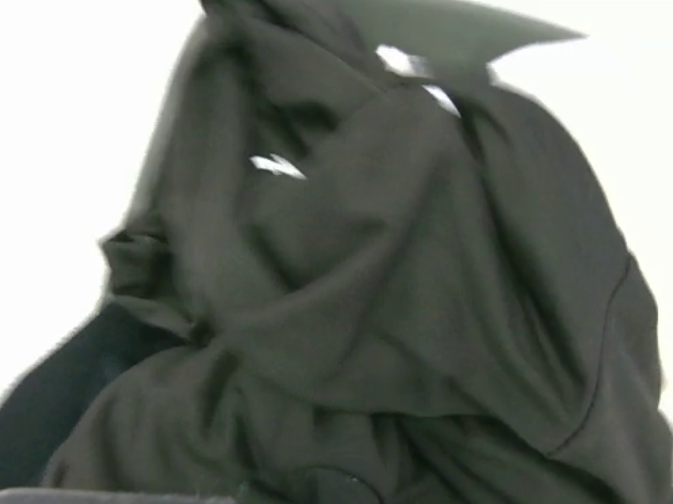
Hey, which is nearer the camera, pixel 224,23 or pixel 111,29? pixel 224,23
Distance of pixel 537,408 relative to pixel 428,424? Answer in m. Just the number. 0.032
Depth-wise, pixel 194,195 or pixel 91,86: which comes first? pixel 194,195
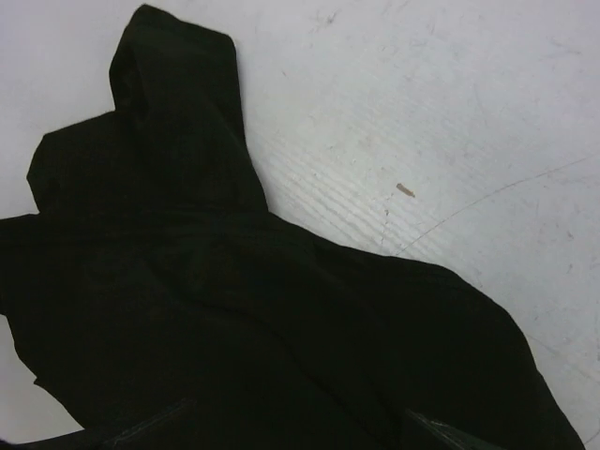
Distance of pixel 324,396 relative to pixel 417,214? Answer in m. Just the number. 0.106
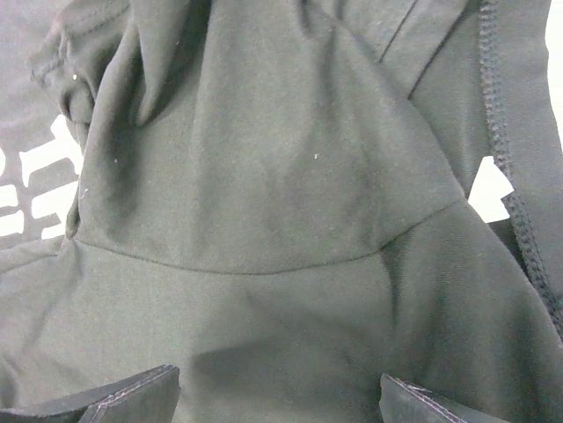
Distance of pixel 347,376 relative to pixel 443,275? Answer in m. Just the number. 0.054
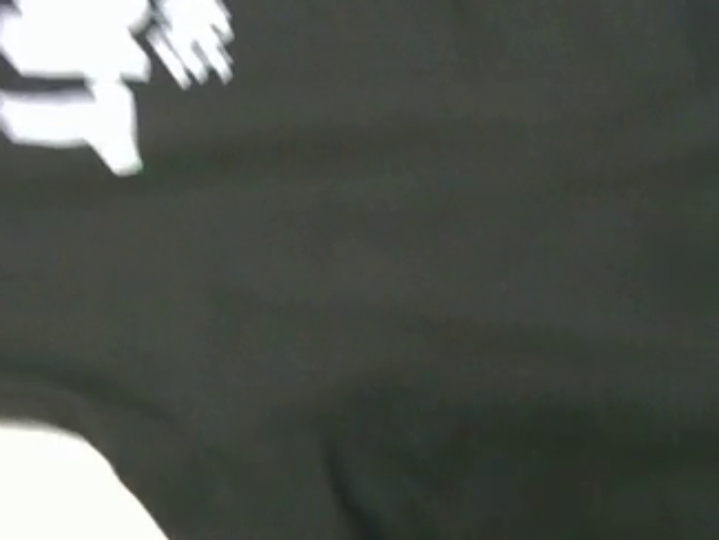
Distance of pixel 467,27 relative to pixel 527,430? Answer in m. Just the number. 0.106
